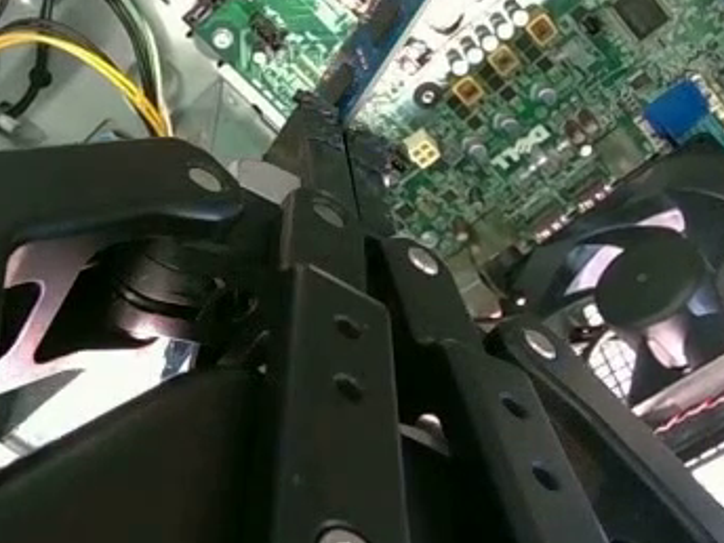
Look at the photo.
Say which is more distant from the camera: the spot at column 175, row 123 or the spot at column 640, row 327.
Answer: The spot at column 175, row 123
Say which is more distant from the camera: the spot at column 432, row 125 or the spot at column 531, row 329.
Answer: The spot at column 432, row 125
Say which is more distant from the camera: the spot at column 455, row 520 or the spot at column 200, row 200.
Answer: The spot at column 200, row 200
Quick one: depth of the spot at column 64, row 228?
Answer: Approx. 0.091m
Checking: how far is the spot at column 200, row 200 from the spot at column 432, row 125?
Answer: Approx. 0.255m
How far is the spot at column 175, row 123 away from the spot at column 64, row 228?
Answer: Approx. 0.266m
